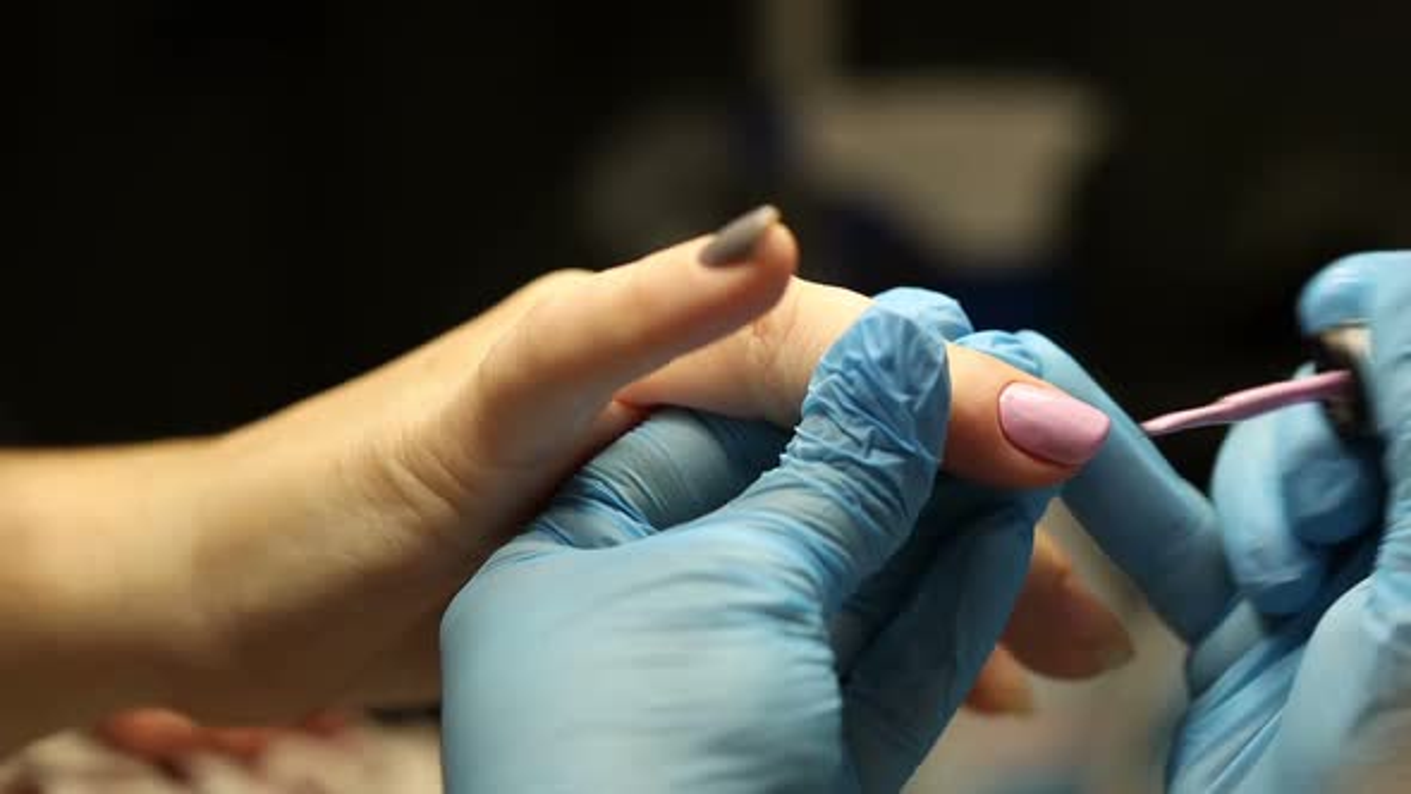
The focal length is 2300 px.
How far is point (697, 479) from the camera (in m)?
0.294
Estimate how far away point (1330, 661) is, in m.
0.267
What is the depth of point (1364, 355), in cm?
28.4
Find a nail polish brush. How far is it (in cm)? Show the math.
Location: (1285, 393)
Endpoints: (1149, 434), (1364, 369)
Size in pixels = √((1364 - 1149)² + (434 - 369)²) = 225 px
True size ≈ 2.8 cm
Distance from the camera = focal length · true size / size in pixels = 2300 · 2.8 / 225 = 28.6 cm
